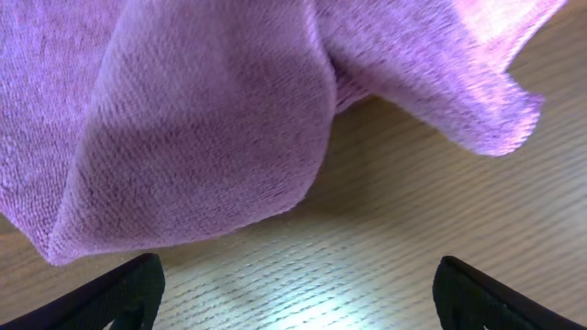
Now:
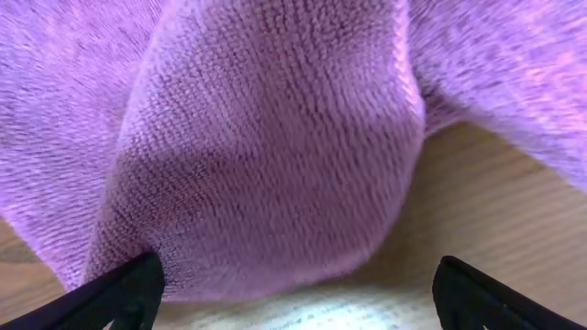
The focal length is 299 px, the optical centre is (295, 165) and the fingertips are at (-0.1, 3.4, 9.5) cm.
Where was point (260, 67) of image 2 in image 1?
[206, 46]
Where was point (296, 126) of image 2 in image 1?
[238, 91]
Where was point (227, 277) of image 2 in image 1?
[190, 230]
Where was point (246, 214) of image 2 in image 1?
[201, 177]
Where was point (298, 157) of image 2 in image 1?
[241, 118]
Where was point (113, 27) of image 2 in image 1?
[74, 22]
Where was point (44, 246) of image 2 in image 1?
[19, 212]
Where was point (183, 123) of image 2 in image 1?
[141, 95]
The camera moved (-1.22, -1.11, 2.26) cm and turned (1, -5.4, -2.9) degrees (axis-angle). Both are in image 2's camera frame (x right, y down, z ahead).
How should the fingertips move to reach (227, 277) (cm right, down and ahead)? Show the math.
Same point in image 1: (190, 230)
Lens distortion: small
Corrected for the turn = (190, 230) rotated by (-1, 5.4, 2.9) degrees = (217, 229)
Parallax in y = 229 - 277 = -48 px
Pixels from centre = 229 - 165 = 64 px
Depth = (focal length × move down - pixels from centre × move ahead) / parallax = (299 × (-1.11) - 64 × 2.26) / (-48) = (-331.89 - 144.64) / (-48) = -476.53 / (-48) = 9.9 cm
Right of the camera = (x - centre x) × depth / focal length = (227 - 295) × 9.9 / 299 = -2.3 cm
Down from the camera = (y - centre y) × depth / focal length = (277 - 165) × 9.9 / 299 = 3.7 cm
From the fingertips = (right, down, depth) - fingertips = (-2.3, 3.7, 9.9) - (-0.1, 3.4, 9.5) = (-2.2, 0.3, 0.4) cm
Between the fingers? maybe
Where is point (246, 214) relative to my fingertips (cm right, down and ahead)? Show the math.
Same point in image 1: (201, 177)
Lens distortion: small
Corrected for the turn = (201, 177) rotated by (-1, 5.4, 2.9) degrees = (230, 178)
Parallax in y = 178 - 214 = -36 px
Pixels from centre = 178 - 165 = 13 px
Depth = (focal length × move down - pixels from centre × move ahead) / parallax = (299 × (-1.11) - 13 × 2.26) / (-36) = (-331.89 - 29.38) / (-36) = -361.27 / (-36) = 10.0 cm
Right of the camera = (x - centre x) × depth / focal length = (246 - 295) × 10.0 / 299 = -1.6 cm
Down from the camera = (y - centre y) × depth / focal length = (214 - 165) × 10.0 / 299 = 1.6 cm
From the fingertips = (right, down, depth) - fingertips = (-1.6, 1.6, 10.0) - (-0.1, 3.4, 9.5) = (-1.5, -1.8, 0.5) cm
Between the fingers? maybe
